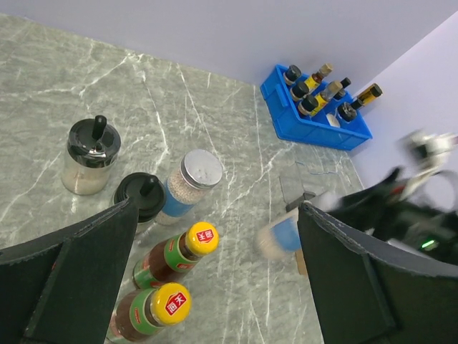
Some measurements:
### Given the yellow cap at 170,301 and the sauce bottle at 172,258, return the one closer to the camera.
A) the yellow cap B) the sauce bottle
A

### Check whether the width of the yellow cap at 170,301 is under 1.9 inches.
A) Yes B) No
A

